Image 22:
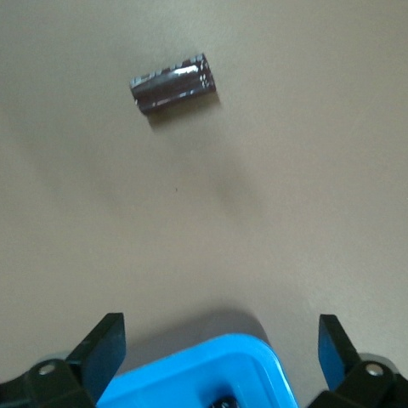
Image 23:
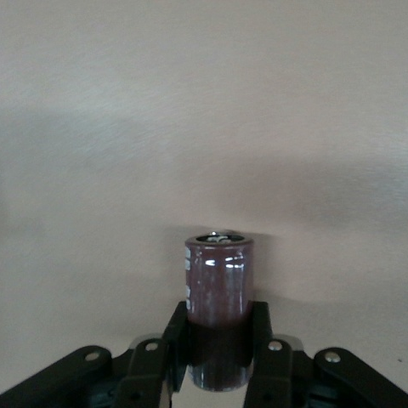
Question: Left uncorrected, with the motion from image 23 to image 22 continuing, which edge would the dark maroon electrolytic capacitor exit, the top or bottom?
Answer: Top.

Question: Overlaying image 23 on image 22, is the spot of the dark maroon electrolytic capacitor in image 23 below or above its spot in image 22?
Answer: Below.

